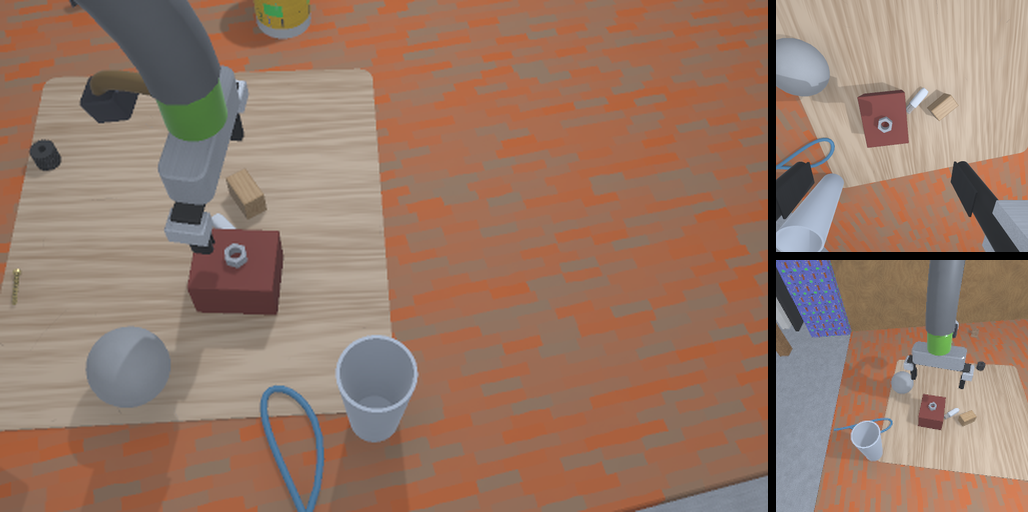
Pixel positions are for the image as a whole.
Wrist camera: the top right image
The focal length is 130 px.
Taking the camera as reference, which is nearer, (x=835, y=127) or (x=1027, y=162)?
(x=835, y=127)

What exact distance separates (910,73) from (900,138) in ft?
0.37

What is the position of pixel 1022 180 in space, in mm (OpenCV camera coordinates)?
(293, 133, 334)

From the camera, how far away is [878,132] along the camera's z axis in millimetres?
203

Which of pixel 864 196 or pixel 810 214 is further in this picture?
pixel 864 196

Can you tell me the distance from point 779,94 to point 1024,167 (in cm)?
52.9

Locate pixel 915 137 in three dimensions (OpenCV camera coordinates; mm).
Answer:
(26, 23, 270)

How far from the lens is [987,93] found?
25.2 cm

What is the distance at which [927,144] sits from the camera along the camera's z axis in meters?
0.28

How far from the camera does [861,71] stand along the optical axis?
0.22 meters

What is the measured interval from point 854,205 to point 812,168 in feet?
0.43

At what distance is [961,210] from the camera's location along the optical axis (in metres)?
0.35

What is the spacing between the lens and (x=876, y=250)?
1.241 ft

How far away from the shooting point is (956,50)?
0.733 ft

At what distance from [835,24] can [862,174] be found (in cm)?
27.2

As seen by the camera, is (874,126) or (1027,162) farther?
(1027,162)

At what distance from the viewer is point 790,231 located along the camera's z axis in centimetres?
20.0
